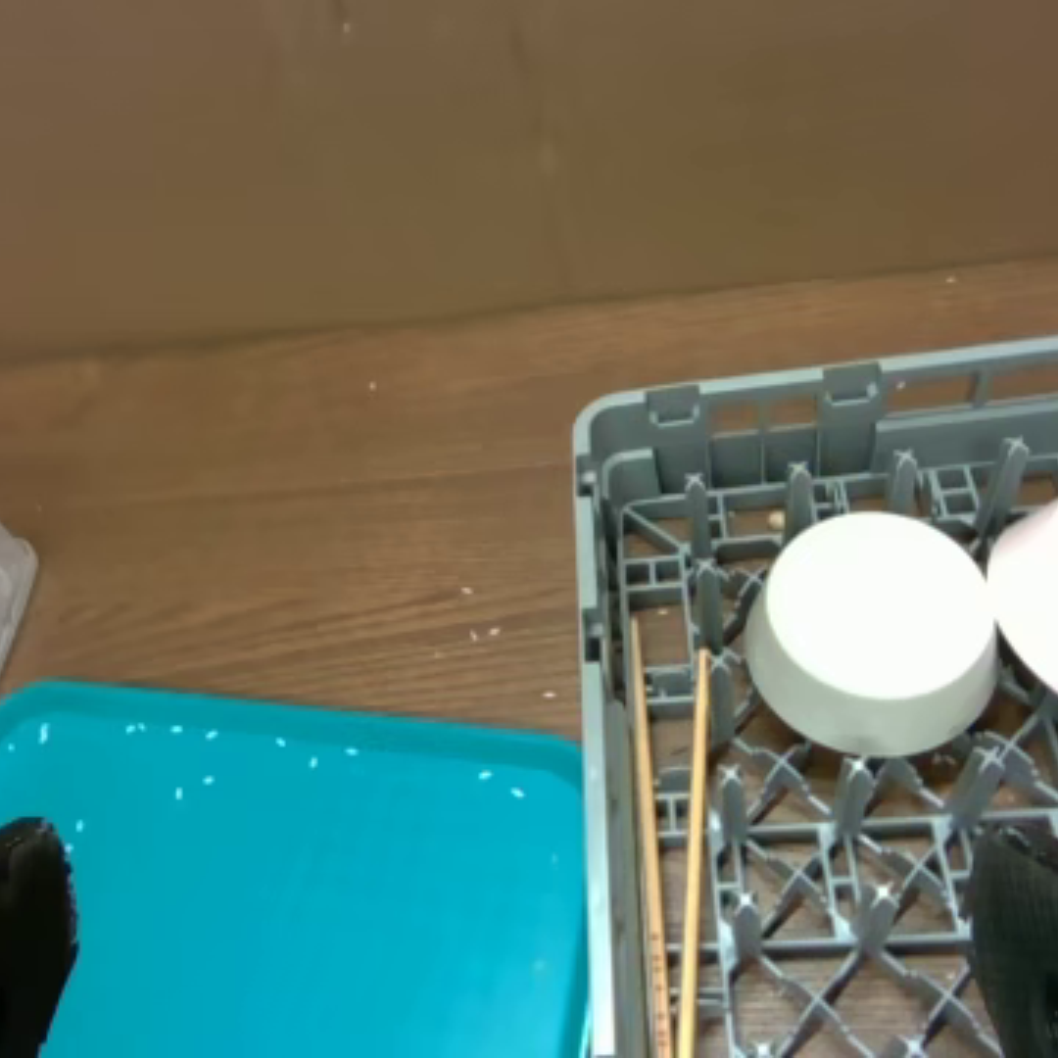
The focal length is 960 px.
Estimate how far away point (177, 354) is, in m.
0.80
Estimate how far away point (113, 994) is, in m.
0.49
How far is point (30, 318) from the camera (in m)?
0.80
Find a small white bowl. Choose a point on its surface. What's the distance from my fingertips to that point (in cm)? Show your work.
Where the fingertips would meet: at (518, 875), depth: about 9.5 cm
Small white bowl: at (871, 645), depth: about 42.1 cm
Ahead = object depth - fingertip depth = 42.1 - 9.5 = 32.6 cm
Right of the fingertips: about 15.5 cm
Down from the fingertips: about 1.8 cm
Total distance = sqrt(ahead^2 + right^2 + down^2) = sqrt(32.6^2 + 15.5^2 + 1.8^2) = 36.1 cm
